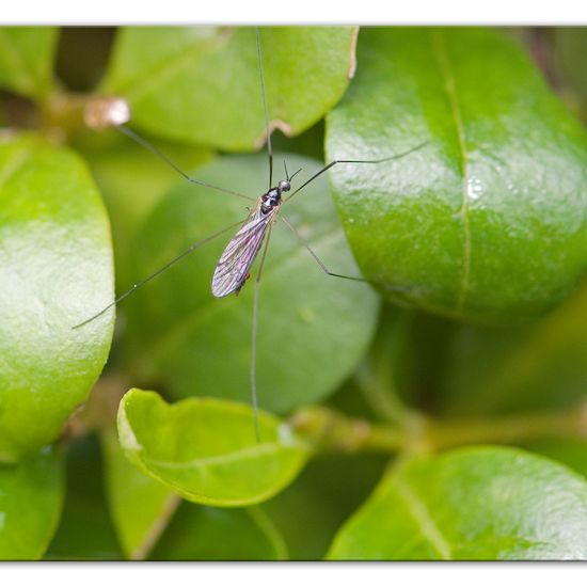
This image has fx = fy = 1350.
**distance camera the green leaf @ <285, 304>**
It's 12.1 cm away.

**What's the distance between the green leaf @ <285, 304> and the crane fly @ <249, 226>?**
The distance is about 0.8 cm.

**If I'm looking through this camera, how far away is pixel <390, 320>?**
The camera is 12.8 cm from pixel <390, 320>.

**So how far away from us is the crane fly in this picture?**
Close to 12.2 cm.

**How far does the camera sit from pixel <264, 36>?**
Roughly 11.9 cm.

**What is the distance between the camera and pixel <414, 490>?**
I'd say 12.1 cm.

